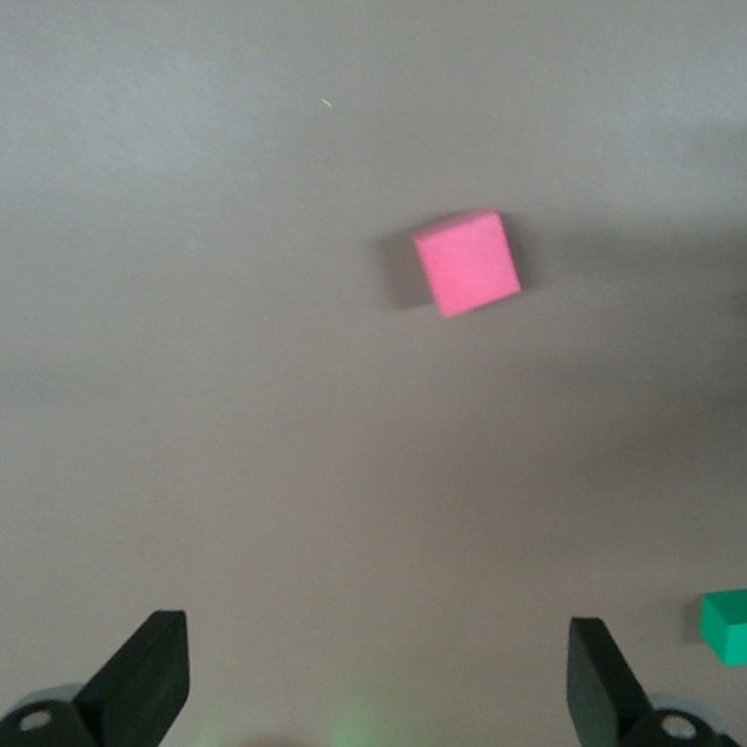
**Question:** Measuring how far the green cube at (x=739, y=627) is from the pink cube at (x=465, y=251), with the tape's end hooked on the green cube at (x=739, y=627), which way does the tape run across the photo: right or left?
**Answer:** left

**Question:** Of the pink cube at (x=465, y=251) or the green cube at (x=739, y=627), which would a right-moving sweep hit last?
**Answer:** the green cube

